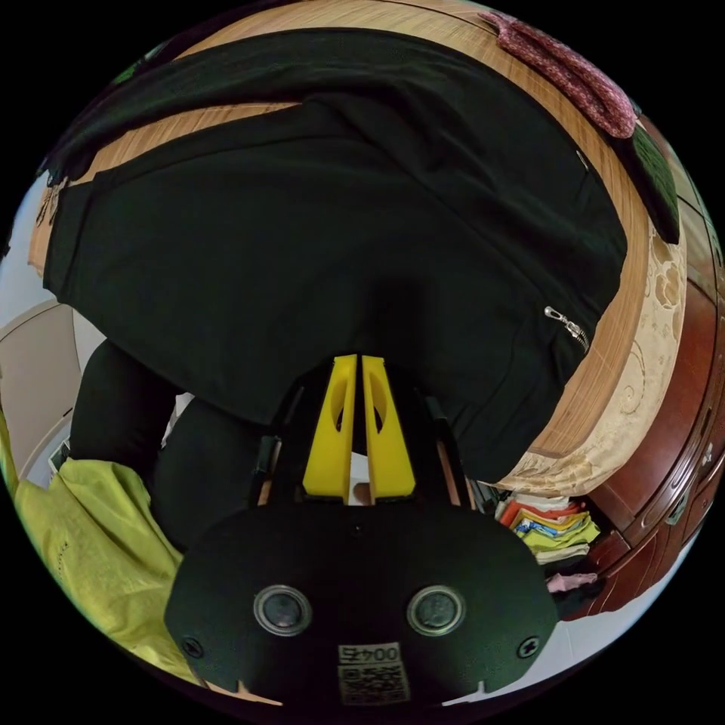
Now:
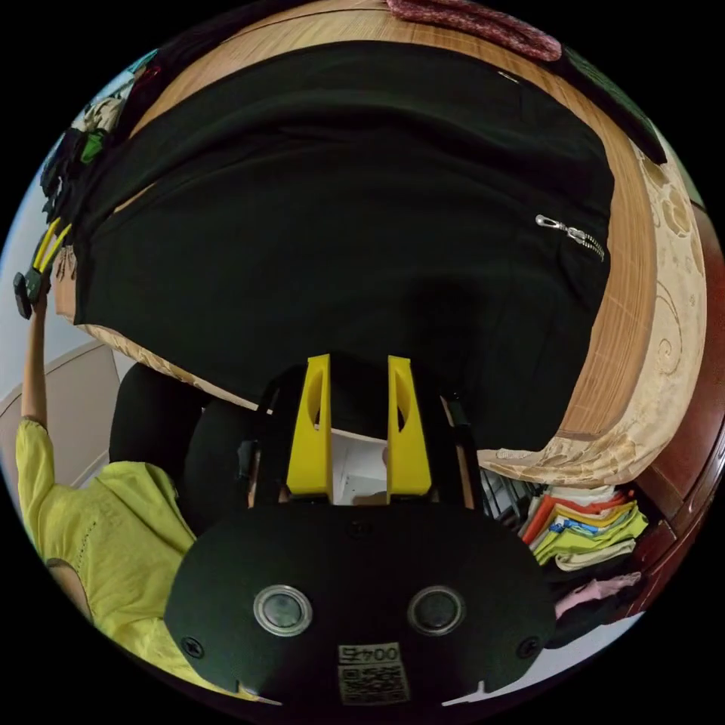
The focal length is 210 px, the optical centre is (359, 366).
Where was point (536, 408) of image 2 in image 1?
[528, 436]
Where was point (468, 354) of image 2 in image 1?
[493, 394]
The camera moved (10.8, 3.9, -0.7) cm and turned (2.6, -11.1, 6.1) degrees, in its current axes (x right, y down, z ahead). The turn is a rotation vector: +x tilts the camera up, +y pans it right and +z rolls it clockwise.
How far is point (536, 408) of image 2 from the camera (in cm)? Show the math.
In image 1: (528, 436)
Lens distortion: too large to triangulate
Depth ≈ 21.2 cm
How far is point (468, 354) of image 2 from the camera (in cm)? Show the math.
In image 1: (493, 394)
Lens distortion: too large to triangulate
Depth ≈ 21.3 cm
